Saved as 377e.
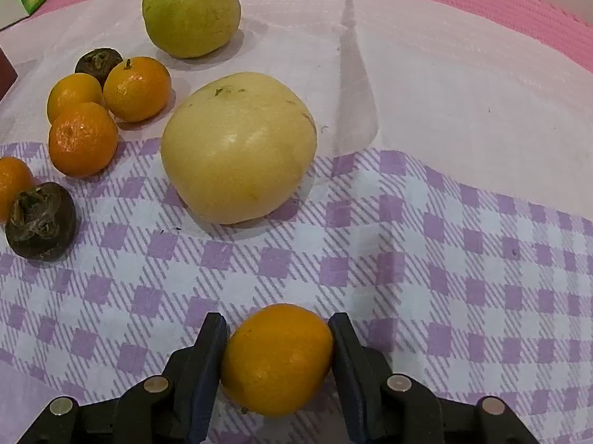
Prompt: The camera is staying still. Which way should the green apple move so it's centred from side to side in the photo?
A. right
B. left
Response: A

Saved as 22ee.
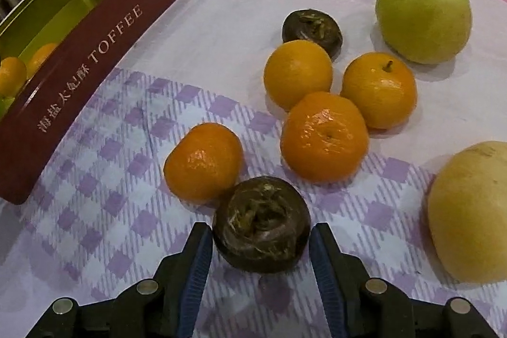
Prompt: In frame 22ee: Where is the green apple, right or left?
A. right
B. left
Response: A

